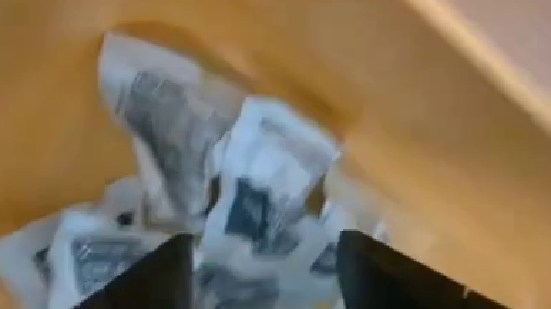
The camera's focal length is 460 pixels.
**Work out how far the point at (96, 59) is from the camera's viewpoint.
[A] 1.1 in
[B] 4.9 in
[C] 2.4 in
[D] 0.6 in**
B

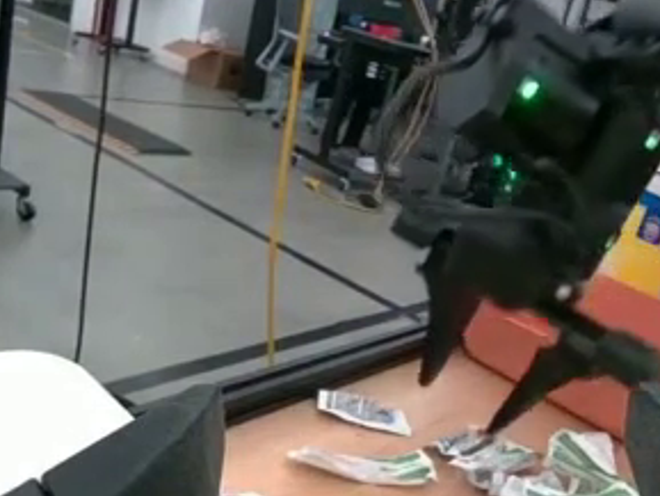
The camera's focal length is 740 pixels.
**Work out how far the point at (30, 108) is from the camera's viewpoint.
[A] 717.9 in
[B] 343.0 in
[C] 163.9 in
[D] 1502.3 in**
C

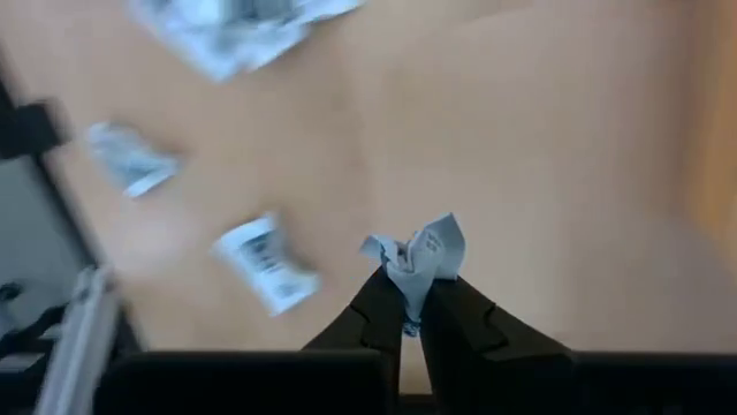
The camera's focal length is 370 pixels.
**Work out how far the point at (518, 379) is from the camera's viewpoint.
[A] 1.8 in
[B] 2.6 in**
A

